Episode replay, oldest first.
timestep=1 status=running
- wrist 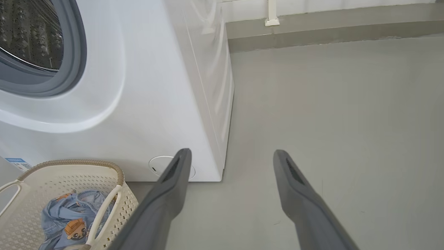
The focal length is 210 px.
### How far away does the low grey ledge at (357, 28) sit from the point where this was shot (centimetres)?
Estimated at 89 cm.

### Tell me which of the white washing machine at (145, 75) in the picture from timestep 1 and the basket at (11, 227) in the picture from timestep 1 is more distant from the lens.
My answer is the basket.

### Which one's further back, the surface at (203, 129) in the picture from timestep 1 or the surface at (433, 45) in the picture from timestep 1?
The surface at (433, 45) in the picture from timestep 1 is further away.

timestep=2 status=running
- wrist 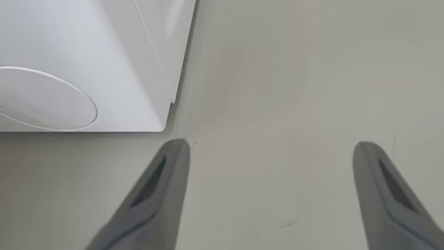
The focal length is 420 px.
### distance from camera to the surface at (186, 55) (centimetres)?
About 50 cm from the camera.

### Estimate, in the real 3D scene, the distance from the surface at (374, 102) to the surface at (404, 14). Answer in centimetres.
14 cm or so.

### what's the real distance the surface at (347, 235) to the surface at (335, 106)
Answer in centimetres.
13 cm or so.

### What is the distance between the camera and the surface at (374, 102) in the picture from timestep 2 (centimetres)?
That's 43 cm.

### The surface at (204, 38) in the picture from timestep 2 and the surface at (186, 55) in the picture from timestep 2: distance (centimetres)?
Around 3 cm.

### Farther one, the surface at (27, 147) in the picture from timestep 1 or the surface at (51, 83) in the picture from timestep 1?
The surface at (27, 147) in the picture from timestep 1 is deeper.

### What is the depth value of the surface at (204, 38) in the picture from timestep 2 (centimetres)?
I'd estimate 51 cm.

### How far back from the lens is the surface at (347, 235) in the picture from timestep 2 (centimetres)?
36 cm or so.

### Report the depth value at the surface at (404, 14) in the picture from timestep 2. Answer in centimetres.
It's roughly 49 cm from the lens.

